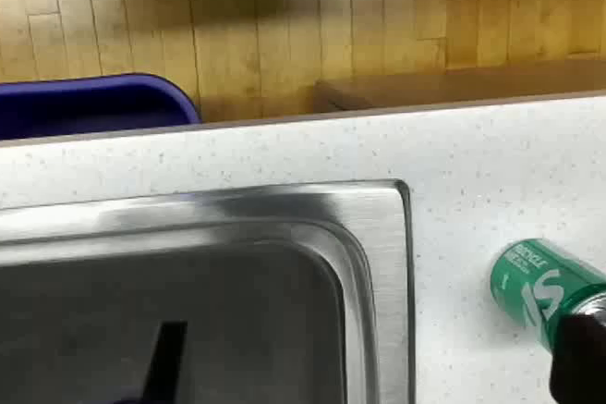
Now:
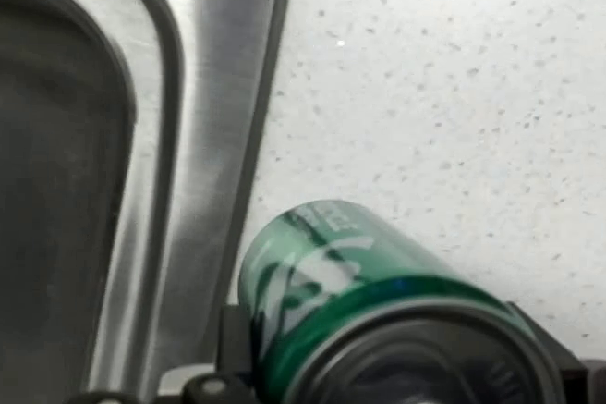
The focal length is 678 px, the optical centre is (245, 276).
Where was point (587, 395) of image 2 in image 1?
on the gripper
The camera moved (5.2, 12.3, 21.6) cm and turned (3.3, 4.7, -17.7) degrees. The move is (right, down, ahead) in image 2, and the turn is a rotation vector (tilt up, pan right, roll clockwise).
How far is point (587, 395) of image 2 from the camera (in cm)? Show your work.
Match in image 1: it moves with the camera, so can't triangulate
Depth by eye ≈ 12.4 cm
